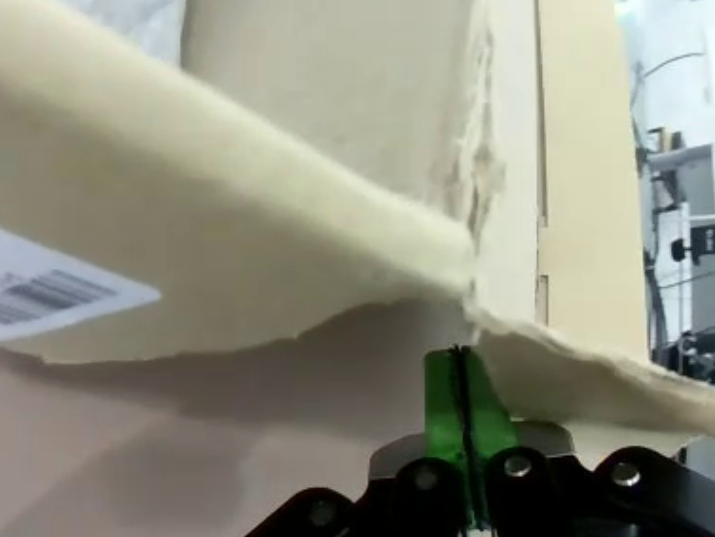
Q: Roughly how far is the spot at pixel (x=676, y=76) from the spot at pixel (x=685, y=166) in the actual scene?
A: 23.0 centimeters
Q: Seen from the camera, which is farther off, the spot at pixel (x=696, y=505) or the spot at pixel (x=450, y=370)?
A: the spot at pixel (x=450, y=370)
Q: What is the distance between the camera and the spot at pixel (x=685, y=166)?
A: 102.2 centimeters
